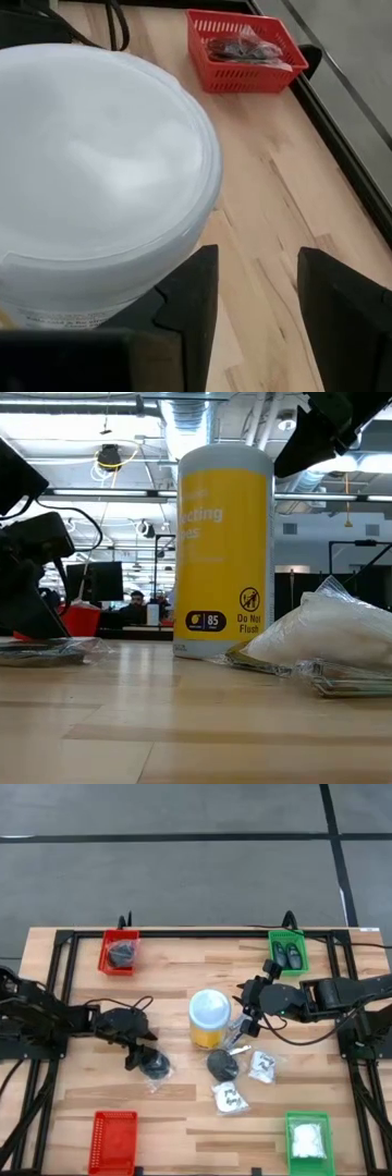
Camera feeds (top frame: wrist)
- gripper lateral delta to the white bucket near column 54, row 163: left 69 millimeters
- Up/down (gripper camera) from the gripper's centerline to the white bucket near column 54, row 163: up
